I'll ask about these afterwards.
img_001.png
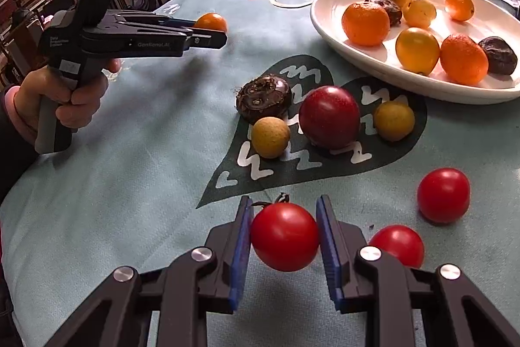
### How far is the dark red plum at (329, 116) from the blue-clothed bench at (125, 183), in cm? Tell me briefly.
Estimated: 15.9 cm.

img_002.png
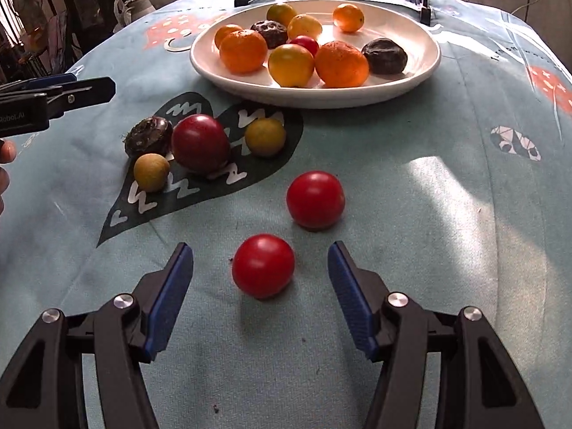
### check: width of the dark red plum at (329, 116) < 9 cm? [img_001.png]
yes

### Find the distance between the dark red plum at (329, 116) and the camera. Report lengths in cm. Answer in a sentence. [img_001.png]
That's 15.4 cm.

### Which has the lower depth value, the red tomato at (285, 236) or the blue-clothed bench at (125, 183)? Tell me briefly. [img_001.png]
Closer: the red tomato

